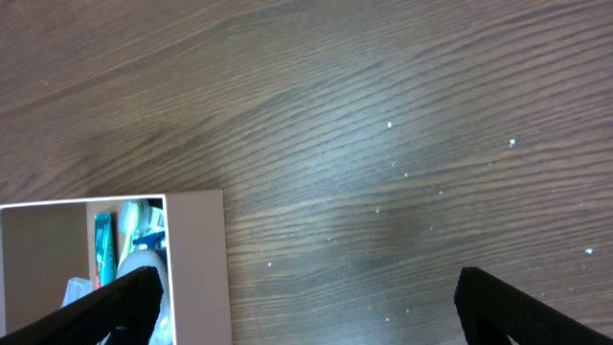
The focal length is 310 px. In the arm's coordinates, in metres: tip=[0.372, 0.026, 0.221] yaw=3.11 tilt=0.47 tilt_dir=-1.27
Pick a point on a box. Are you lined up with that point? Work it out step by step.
Box: pixel (48, 230)
Spot straight below the gripper: (341, 209)
Offset right in the image ≈ -0.320 m
Offset up in the image ≈ -0.029 m
Image right, in the arm's axes = (cos(yaw), sin(yaw)) = (cos(3.11), sin(3.11)) = (-1.000, 0.032)
Image up, in the arm's axes = (-sin(yaw), cos(yaw)) = (-0.032, -1.000)
Move = offset right × image right + offset up × image up = -0.320 × (-1.000, 0.032) + (-0.029) × (-0.032, -1.000) = (0.321, 0.019) m
New position = tip + move = (0.372, 0.026) + (0.321, 0.019) = (0.693, 0.045) m
Distance to move = √(0.321² + 0.019²) = 0.322 m
Lined up (within 0.02 m)? 0.322 ≥ 0.02, so no
